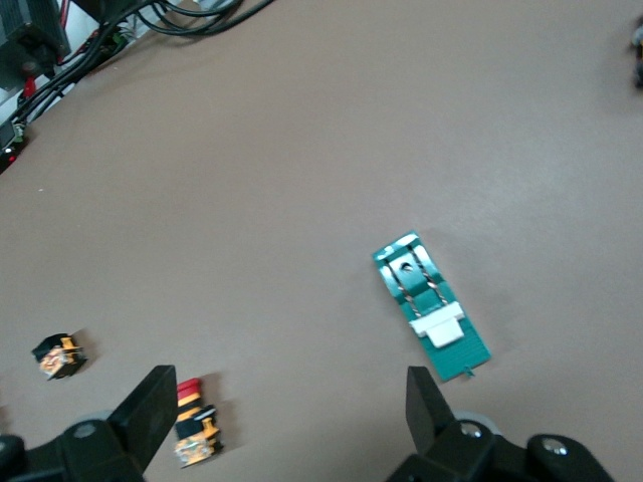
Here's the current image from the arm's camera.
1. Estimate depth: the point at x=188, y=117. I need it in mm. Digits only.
459
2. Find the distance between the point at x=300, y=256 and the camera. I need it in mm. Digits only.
390
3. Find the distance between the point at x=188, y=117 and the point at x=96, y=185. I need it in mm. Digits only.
150
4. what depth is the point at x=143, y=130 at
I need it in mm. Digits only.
478
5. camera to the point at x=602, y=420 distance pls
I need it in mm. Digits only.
293
